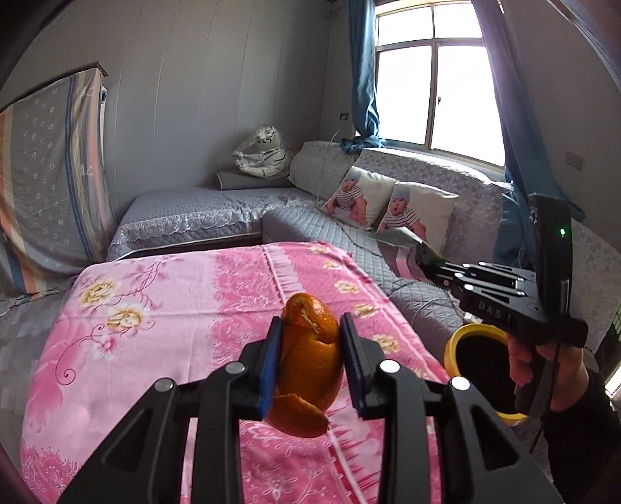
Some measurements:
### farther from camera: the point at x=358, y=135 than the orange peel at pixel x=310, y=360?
yes

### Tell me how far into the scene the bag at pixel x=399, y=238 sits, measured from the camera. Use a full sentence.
The scene depth at the bag at pixel x=399, y=238 is 203 millimeters.

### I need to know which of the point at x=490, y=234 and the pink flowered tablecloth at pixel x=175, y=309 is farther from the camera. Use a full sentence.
Looking at the point at x=490, y=234 and the pink flowered tablecloth at pixel x=175, y=309, the one further back is the point at x=490, y=234.

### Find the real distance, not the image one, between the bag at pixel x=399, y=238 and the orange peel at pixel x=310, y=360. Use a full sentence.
Between the bag at pixel x=399, y=238 and the orange peel at pixel x=310, y=360, the distance is 147 millimeters.

